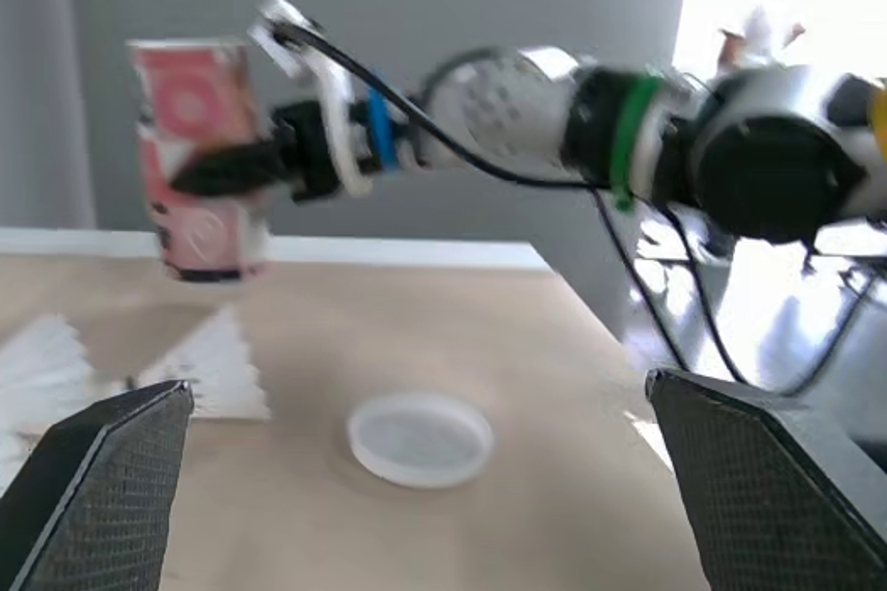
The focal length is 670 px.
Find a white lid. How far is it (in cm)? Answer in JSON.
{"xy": [418, 439], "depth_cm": 31.9}
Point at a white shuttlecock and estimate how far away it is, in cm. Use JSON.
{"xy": [210, 358], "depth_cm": 33.3}
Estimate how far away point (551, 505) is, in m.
0.281
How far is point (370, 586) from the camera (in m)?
0.233
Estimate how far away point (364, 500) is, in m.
0.279
